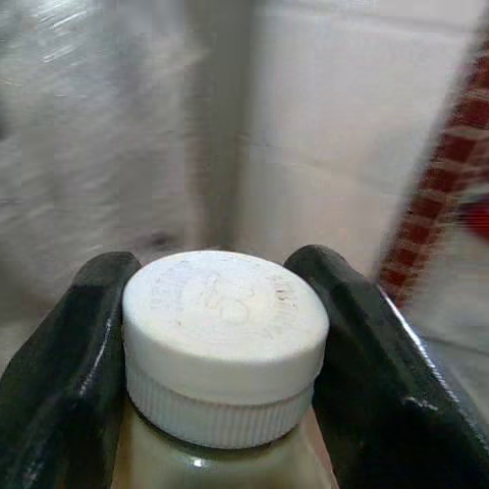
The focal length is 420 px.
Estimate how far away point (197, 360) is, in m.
0.059
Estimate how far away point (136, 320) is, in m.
0.066
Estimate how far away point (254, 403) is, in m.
0.061
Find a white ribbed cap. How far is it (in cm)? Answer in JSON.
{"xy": [226, 328], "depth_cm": 6.5}
